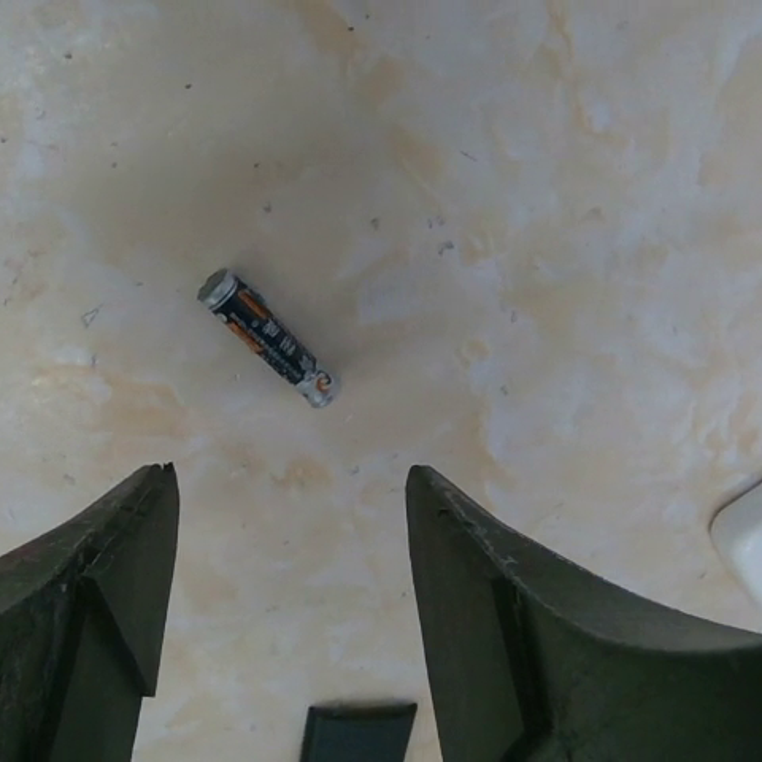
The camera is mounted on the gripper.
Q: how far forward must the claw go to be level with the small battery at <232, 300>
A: 1.5 in.
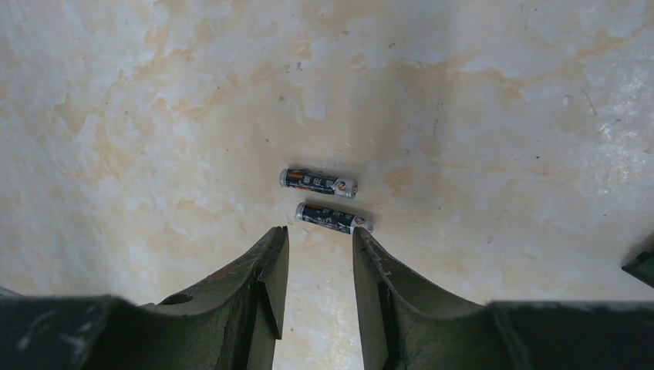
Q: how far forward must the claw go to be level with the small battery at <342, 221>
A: 0.7 in.
